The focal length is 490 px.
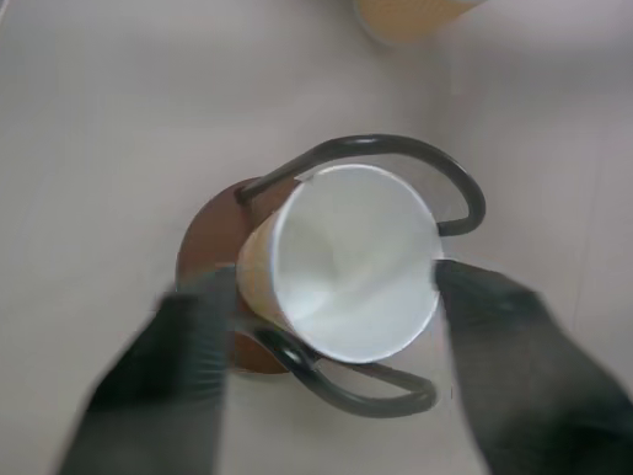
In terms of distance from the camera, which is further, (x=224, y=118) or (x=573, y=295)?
(x=573, y=295)

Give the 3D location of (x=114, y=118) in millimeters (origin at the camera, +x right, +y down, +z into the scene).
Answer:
(-104, -62, 244)

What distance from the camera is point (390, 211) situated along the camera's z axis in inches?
7.65

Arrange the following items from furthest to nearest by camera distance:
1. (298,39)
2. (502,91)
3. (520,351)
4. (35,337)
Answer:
(502,91) > (298,39) > (35,337) > (520,351)

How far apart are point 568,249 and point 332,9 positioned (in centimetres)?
24.7

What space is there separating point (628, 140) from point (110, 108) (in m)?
0.41

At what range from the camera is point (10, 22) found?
227mm

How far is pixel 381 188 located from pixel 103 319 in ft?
0.49

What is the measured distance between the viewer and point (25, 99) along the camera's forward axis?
8.98 inches

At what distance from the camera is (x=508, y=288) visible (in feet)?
0.28

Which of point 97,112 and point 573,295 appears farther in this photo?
point 573,295

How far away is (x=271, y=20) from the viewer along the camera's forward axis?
28.6 cm

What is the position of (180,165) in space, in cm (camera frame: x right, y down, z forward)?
(-7.3, -3.9, 25.6)

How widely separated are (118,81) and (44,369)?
0.15 meters

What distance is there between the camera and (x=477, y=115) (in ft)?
1.14

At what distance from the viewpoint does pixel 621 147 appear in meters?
0.41

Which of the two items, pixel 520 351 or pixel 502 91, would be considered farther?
pixel 502 91

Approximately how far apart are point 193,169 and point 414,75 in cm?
16.5

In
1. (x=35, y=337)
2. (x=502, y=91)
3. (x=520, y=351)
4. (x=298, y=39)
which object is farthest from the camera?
(x=502, y=91)

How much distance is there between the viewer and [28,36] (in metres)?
0.23

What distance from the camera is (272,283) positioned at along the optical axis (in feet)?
0.52

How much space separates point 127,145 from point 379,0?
15.9 cm

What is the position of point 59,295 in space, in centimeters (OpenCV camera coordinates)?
(-12.4, 2.8, 22.7)
